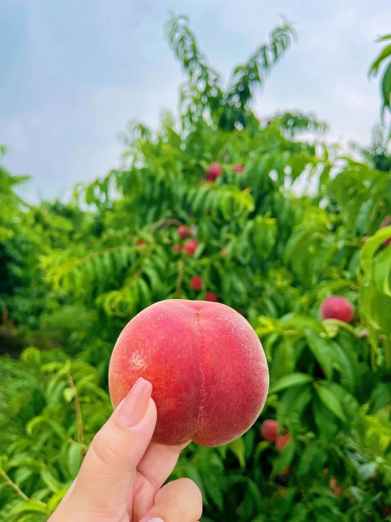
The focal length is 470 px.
Question: Say which is nearer to the lens: the spot at pixel [379, 388] or the small red peach on tree at pixel [336, 309].
A: the spot at pixel [379, 388]
B: the small red peach on tree at pixel [336, 309]
Answer: A

Question: Say which is nearer to the lens: the spot at pixel [353, 312] or the spot at pixel [116, 427].
A: the spot at pixel [116, 427]
B: the spot at pixel [353, 312]
Answer: A

Question: How far is the spot at pixel [347, 402] from where the picture was taken?
A: 68.5 cm
B: 37.0 cm
Answer: A

Question: need distance the small red peach on tree at pixel [336, 309] to the spot at pixel [347, 402]
A: 22.3 cm
B: 33.1 cm
Answer: A

